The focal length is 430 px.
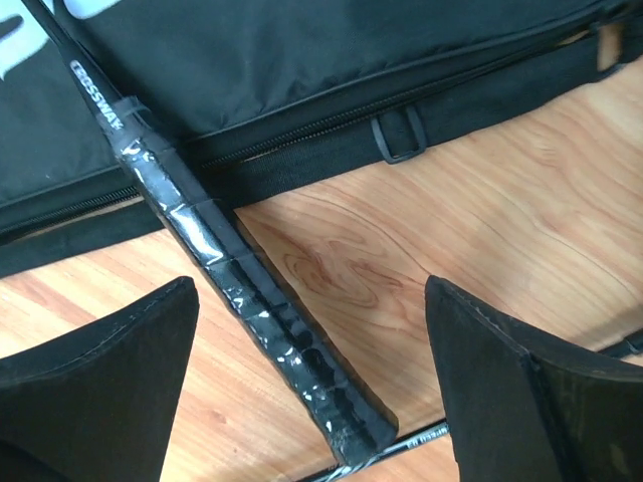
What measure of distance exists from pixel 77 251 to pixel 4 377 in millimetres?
157

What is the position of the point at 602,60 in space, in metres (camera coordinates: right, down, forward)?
(0.098, -0.063, 0.151)

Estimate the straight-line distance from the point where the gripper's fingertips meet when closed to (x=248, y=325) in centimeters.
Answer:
3.4

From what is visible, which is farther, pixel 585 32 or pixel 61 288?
pixel 61 288

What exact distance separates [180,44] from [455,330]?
0.15m

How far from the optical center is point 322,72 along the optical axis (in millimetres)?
164

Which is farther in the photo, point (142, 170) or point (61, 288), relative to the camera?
point (61, 288)

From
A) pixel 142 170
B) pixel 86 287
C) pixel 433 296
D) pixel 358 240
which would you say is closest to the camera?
pixel 433 296

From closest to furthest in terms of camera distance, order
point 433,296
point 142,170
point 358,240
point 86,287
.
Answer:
point 433,296
point 142,170
point 358,240
point 86,287

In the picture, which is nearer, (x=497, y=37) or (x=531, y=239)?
(x=497, y=37)

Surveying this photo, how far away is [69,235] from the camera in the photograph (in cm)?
20.6

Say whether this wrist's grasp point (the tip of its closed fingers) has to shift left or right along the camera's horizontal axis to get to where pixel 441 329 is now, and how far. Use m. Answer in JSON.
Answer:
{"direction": "right", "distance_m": 0.046}

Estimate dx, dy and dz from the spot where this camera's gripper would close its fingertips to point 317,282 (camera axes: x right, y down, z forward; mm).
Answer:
(8, 2, 46)

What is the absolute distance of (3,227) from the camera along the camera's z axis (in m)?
0.21

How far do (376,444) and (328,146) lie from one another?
0.12 metres

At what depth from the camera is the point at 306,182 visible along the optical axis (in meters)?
0.18

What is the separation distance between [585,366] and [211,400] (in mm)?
190

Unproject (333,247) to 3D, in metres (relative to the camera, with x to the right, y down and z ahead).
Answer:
(0.005, 0.003, 0.189)

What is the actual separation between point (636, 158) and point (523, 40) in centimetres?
6.3

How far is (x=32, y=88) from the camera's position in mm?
184

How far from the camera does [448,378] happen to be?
12.5cm

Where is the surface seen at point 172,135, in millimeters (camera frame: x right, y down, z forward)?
(-59, -42, 169)

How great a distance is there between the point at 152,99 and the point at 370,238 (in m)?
0.11

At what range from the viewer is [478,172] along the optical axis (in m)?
0.17

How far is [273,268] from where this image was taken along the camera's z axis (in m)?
0.18

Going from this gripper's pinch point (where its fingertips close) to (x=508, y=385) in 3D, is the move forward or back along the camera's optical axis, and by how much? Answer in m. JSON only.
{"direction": "back", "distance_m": 0.062}

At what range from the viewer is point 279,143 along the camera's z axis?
0.17m
